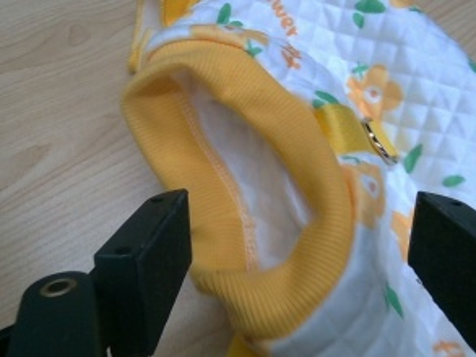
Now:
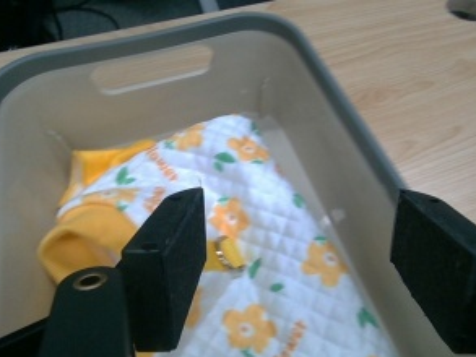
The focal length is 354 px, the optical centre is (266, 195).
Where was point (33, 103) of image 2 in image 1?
out of view
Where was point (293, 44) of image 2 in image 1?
out of view
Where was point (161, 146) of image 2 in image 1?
out of view
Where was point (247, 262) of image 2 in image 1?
moved
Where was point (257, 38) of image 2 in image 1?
out of view
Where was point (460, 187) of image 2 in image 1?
hidden
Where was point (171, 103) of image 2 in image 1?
out of view
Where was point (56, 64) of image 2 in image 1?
out of view
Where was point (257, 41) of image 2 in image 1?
out of view
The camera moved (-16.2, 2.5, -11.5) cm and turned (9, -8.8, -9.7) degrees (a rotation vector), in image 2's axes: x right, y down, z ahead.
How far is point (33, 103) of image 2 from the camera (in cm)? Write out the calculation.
In image 1: out of view, so can't triangulate
Depth ~ 22.1 cm
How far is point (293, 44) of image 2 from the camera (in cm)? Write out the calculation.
In image 1: out of view, so can't triangulate
Depth ~ 23.4 cm
